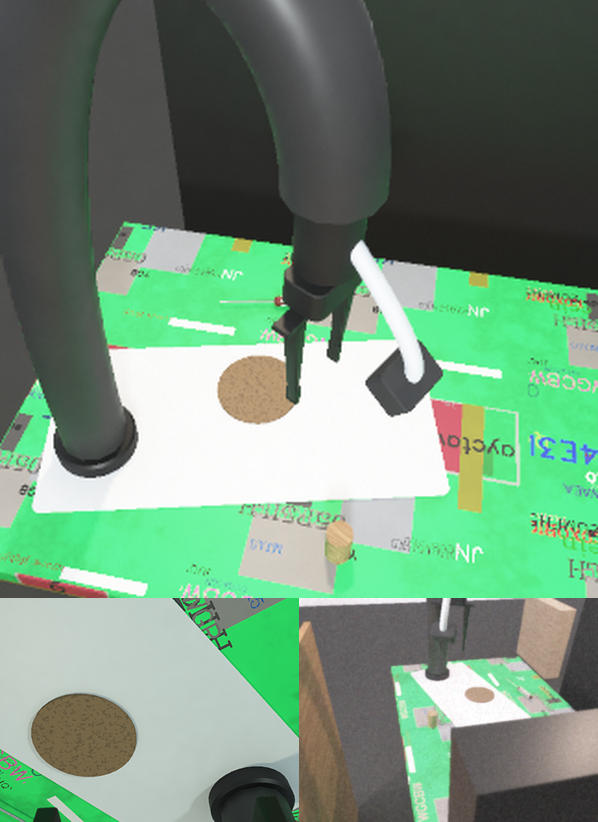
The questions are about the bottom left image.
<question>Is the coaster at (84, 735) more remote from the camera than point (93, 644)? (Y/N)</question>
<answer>Y</answer>
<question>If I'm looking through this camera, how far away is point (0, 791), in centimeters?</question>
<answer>Looks like 37.1 centimeters.</answer>
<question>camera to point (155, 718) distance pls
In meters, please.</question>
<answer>It's about 0.316 meters away.</answer>
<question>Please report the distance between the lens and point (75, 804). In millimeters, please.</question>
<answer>About 385 millimeters from the camera.</answer>
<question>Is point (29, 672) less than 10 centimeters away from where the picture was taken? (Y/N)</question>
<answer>N</answer>
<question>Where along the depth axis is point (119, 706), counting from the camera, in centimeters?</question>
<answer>It's 30.8 centimeters away.</answer>
